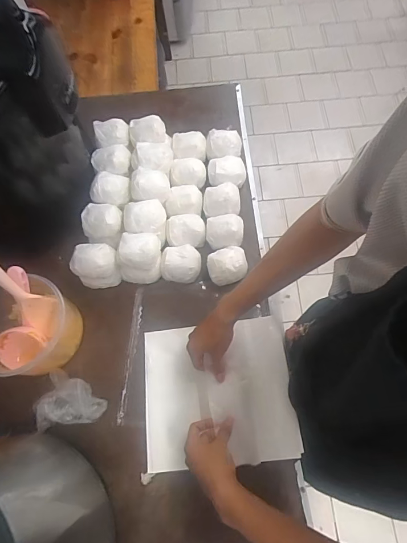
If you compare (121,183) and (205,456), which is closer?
(205,456)

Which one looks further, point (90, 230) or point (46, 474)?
point (90, 230)

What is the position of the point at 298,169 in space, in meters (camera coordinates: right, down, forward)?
(0.507, -0.544, 1.808)

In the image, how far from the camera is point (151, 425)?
2.121 feet

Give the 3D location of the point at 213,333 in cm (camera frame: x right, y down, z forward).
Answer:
(1.7, 10.1, 56.6)

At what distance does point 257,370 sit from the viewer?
64.8 centimetres

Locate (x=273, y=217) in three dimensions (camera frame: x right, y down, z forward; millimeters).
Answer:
(353, -271, 1713)

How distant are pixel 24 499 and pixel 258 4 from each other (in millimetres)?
2730

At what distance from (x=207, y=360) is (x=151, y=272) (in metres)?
0.214

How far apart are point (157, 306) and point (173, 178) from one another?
294 millimetres

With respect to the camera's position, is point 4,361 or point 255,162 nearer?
point 4,361

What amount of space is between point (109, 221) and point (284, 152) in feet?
4.614

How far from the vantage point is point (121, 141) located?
2.615 ft

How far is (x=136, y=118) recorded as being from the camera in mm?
796

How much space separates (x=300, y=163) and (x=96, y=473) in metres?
1.670

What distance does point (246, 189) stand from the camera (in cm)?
81.7

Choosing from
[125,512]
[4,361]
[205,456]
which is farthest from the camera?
[4,361]

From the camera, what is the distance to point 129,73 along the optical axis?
41.49 inches

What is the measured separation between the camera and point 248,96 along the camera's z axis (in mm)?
1980

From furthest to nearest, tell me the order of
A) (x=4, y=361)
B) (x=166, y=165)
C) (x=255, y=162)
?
(x=255, y=162), (x=166, y=165), (x=4, y=361)

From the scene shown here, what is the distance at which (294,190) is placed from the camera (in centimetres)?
176.0

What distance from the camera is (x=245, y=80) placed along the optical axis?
2.028 m

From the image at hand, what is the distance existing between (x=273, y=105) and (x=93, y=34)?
3.666 ft
